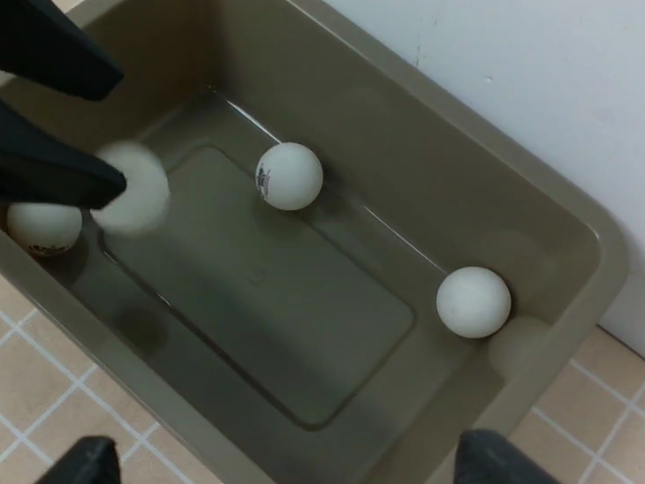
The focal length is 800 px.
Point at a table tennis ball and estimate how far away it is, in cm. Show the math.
Position in the image: (291, 173)
Edges: (265, 153), (313, 200)
Apparent span = √((313 - 265)² + (200 - 153)²) = 67 px
Actual span ≈ 3.9 cm
Depth = focal length × actual span / apparent span = 800 × 3.9 / 67 = 46.6 cm
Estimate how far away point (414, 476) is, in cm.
37.1
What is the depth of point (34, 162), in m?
0.277
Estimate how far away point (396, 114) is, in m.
0.439
